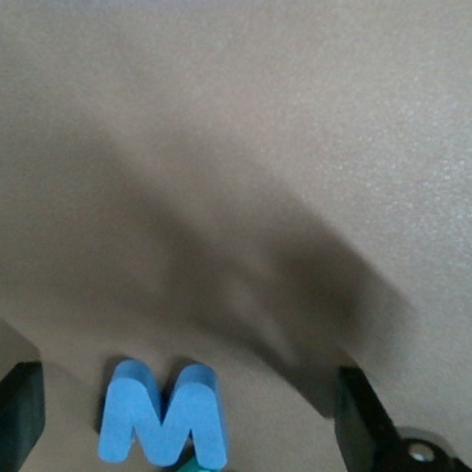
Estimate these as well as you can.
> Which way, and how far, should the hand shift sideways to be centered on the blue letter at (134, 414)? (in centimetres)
left: 1.5
